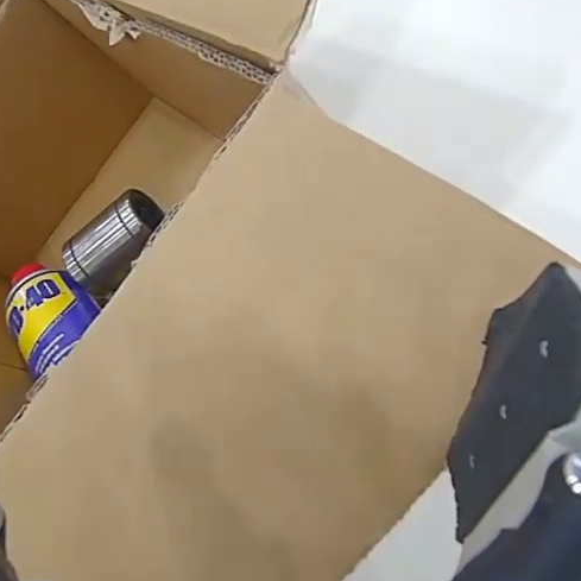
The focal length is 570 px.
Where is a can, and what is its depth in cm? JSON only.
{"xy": [49, 310], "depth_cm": 38.9}
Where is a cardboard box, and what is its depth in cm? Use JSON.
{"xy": [260, 402], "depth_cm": 16.2}
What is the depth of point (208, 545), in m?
0.156
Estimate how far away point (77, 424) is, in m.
0.199
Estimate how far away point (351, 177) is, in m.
0.169
